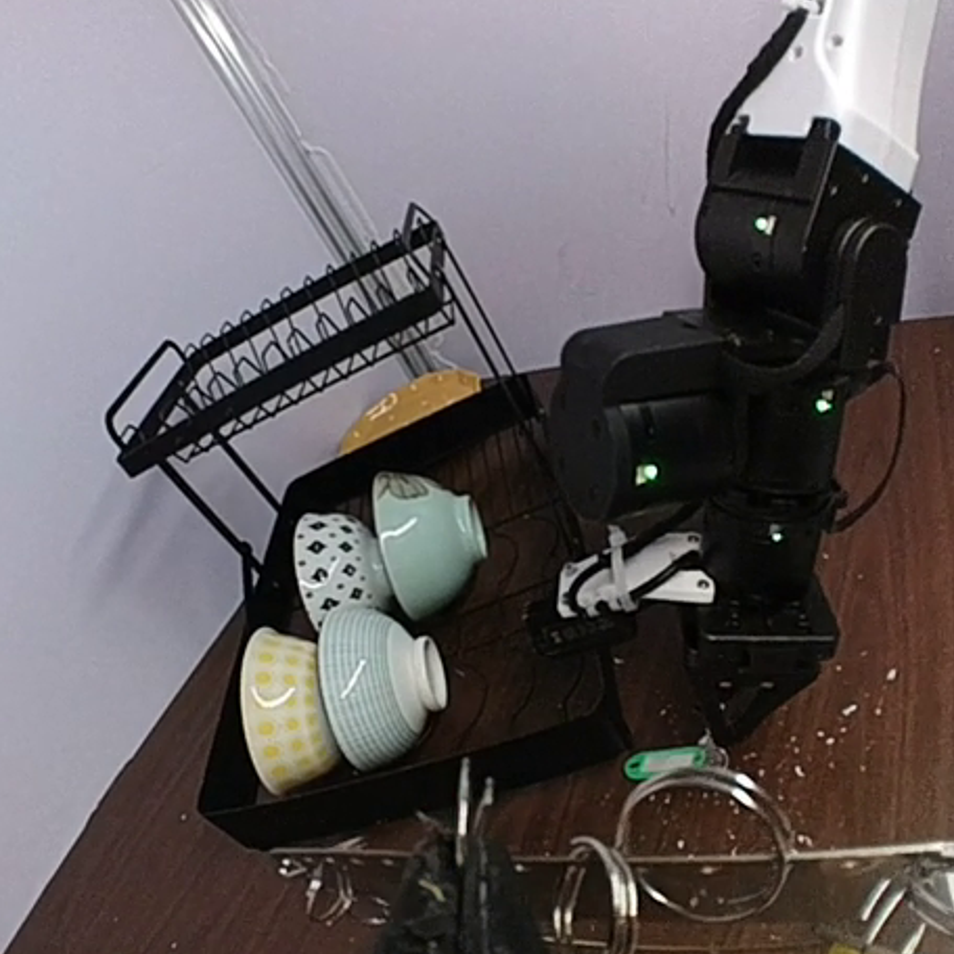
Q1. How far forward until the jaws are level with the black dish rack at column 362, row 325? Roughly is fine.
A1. 36 centimetres

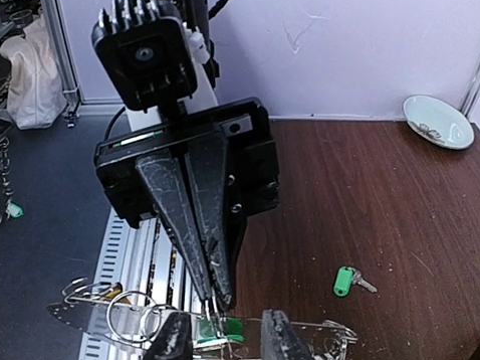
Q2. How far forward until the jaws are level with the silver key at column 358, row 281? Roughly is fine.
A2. 27 centimetres

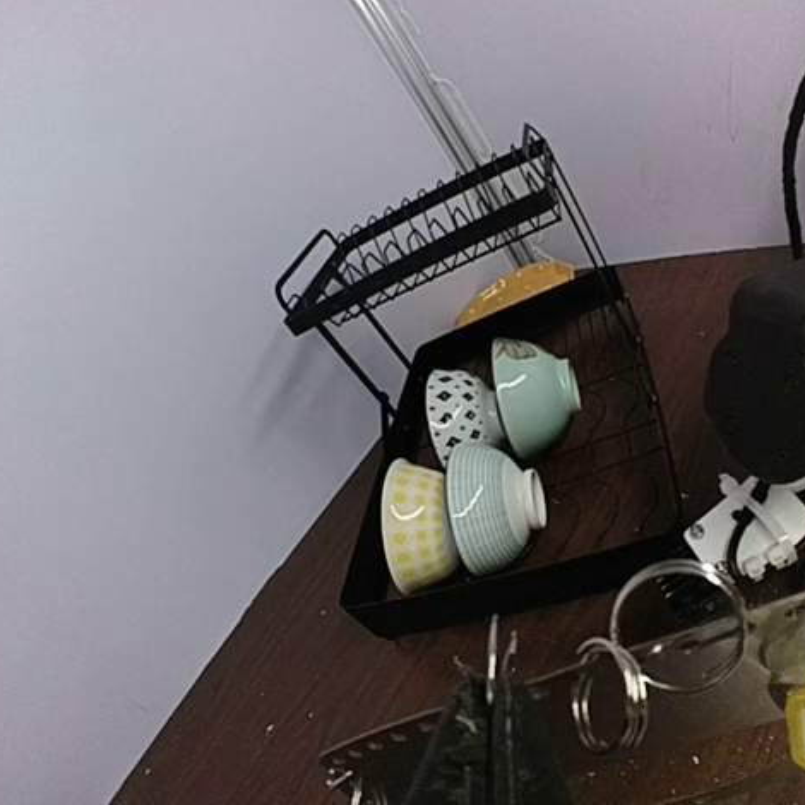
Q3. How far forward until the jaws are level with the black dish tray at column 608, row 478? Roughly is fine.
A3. 36 centimetres

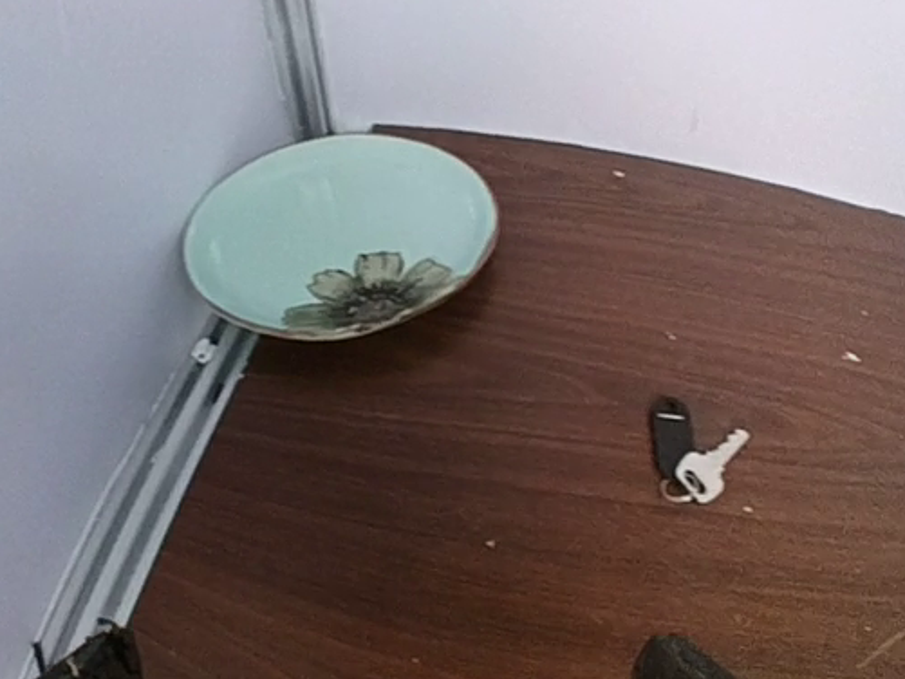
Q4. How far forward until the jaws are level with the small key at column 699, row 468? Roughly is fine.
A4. 16 centimetres

